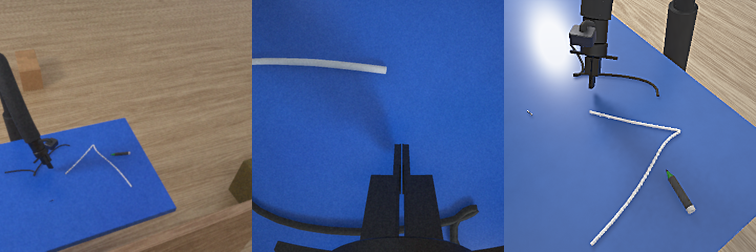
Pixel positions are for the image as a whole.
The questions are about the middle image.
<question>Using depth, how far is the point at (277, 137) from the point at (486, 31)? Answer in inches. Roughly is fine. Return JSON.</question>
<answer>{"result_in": 8}</answer>
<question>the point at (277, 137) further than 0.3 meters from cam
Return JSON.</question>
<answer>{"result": false}</answer>
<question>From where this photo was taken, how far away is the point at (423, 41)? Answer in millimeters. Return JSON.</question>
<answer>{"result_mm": 154}</answer>
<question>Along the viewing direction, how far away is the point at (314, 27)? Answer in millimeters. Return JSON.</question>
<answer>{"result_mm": 161}</answer>
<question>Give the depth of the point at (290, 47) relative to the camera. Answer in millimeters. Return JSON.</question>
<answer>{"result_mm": 163}</answer>
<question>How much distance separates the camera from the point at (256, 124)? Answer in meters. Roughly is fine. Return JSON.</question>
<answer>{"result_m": 0.16}</answer>
